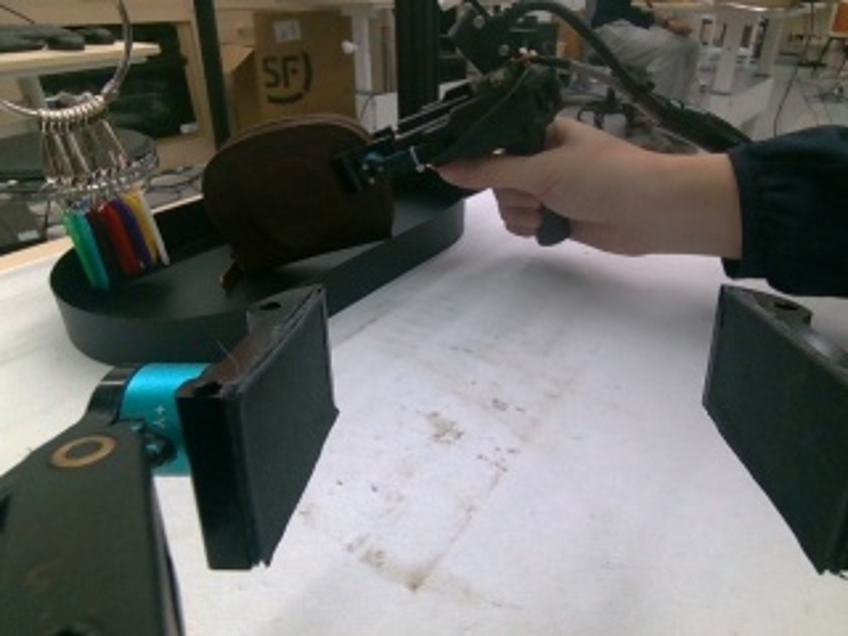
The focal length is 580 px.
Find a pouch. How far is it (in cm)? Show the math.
Location: (287, 215)
Endpoints: (272, 124), (313, 255)
Size in pixels = √((313 − 272)² + (255 − 124)²) = 137 px
True size ≈ 8.2 cm
Depth = focal length × true size / size in pixels = 580 × 8.2 / 137 = 34.7 cm
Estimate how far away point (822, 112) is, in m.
3.234
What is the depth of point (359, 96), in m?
2.216
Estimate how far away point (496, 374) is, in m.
0.291
